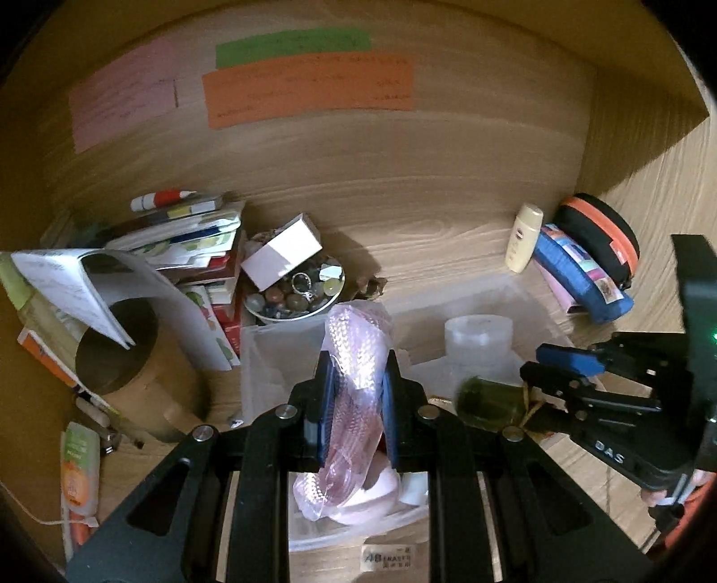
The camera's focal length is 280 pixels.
> Find the distance between the spot at (222, 164) and the camera.
23.3 cm
> So how far is the spot at (452, 190) from the spot at (222, 164)?
26.7 cm
> How far off is the spot at (452, 190) from whoever took this picture?
31.3 cm
> depth of the spot at (184, 130)
19.6 cm
> what depth is the spot at (310, 395) at
8.8 cm
